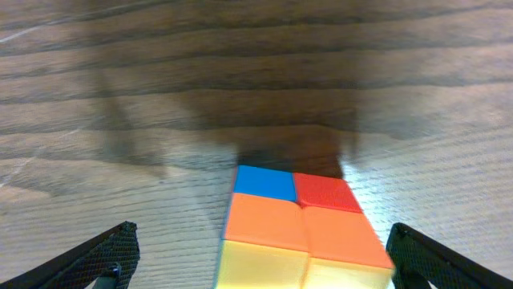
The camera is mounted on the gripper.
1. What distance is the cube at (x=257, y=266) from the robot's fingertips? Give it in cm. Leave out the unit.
2.4
